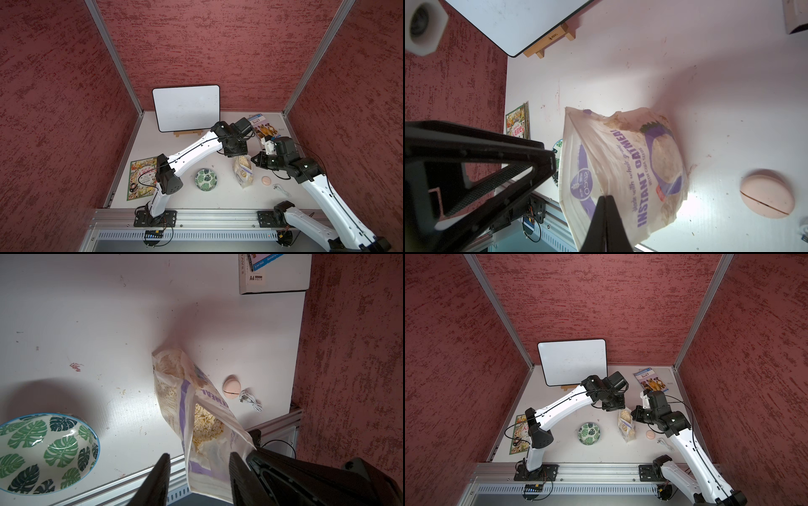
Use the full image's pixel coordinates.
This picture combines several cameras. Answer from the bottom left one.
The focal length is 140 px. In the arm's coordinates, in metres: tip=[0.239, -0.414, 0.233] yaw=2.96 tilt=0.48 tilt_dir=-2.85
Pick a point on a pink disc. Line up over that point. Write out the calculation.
Pink disc: pixel (232, 389)
Where the gripper would land: (186, 435)
Gap right in the picture ~ 0.181 m
Gap up in the picture ~ -0.040 m (measured in the arm's xy plane; from this camera angle, the point appears above the landing spot)
Picture right, in the arm's axes = (cos(yaw), sin(yaw)) = (cos(2.96), sin(2.96)) = (-0.984, 0.181)
Picture up, in the arm's axes = (-sin(yaw), cos(yaw)) = (-0.181, -0.984)
Move = gap right * picture right + gap up * picture up = 0.181 * (-0.984, 0.181) + (-0.040) * (-0.181, -0.984) = (-0.171, 0.072) m
Goal = tip + move = (0.239, -0.414) + (-0.171, 0.072) = (0.068, -0.342) m
Distance to move = sqrt((-0.171)**2 + 0.072**2) = 0.186 m
Already lined up (within 0.02 m)? 0.186 >= 0.02, so no
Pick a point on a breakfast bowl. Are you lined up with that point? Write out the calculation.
Breakfast bowl: pixel (43, 450)
Where the gripper would land: (186, 435)
Gap right in the picture ~ -0.182 m
Gap up in the picture ~ -0.088 m
Picture right, in the arm's axes = (cos(yaw), sin(yaw)) = (cos(2.96), sin(2.96)) = (-0.984, 0.181)
Picture up, in the arm's axes = (-sin(yaw), cos(yaw)) = (-0.181, -0.984)
Move = gap right * picture right + gap up * picture up = -0.182 * (-0.984, 0.181) + (-0.088) * (-0.181, -0.984) = (0.195, 0.054) m
Goal = tip + move = (0.239, -0.414) + (0.195, 0.054) = (0.434, -0.360) m
Distance to move = sqrt(0.195**2 + 0.054**2) = 0.202 m
Lined up (within 0.02 m)? 0.202 >= 0.02, so no
